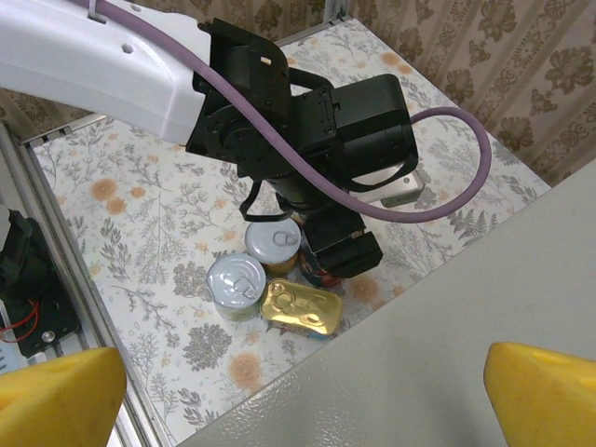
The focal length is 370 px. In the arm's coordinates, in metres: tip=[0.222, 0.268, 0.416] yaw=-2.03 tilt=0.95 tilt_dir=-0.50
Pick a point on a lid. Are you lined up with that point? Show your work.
Lid: pixel (237, 279)
Going straight down, the gripper lands at: (295, 383)
Gap right in the image ≈ -0.059 m
Gap up in the image ≈ 0.149 m
Image right, in the arm's axes = (cos(yaw), sin(yaw)) = (cos(-2.03), sin(-2.03)) = (-0.443, -0.896)
Image up, in the arm's axes = (-sin(yaw), cos(yaw)) = (0.896, -0.443)
Move = gap right × image right + gap up × image up = -0.059 × (-0.443, -0.896) + 0.149 × (0.896, -0.443) = (0.160, -0.013) m
New position = tip + move = (0.222, 0.268) + (0.160, -0.013) = (0.382, 0.255) m
Length of the move = √(0.160² + (-0.013)²) = 0.161 m
Lined up (within 0.02 m)? 0.161 ≥ 0.02, so no
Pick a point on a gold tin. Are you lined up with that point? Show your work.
Gold tin: pixel (292, 304)
Going straight down, the gripper lands at: (295, 383)
Gap right in the image ≈ 0.012 m
Gap up in the image ≈ 0.121 m
Image right, in the arm's axes = (cos(yaw), sin(yaw)) = (cos(-2.03), sin(-2.03)) = (-0.443, -0.896)
Image up, in the arm's axes = (-sin(yaw), cos(yaw)) = (0.896, -0.443)
Move = gap right × image right + gap up × image up = 0.012 × (-0.443, -0.896) + 0.121 × (0.896, -0.443) = (0.103, -0.064) m
New position = tip + move = (0.222, 0.268) + (0.103, -0.064) = (0.325, 0.204) m
Length of the move = √(0.103² + (-0.064)²) = 0.121 m
Lined up (within 0.02 m)? 0.121 ≥ 0.02, so no
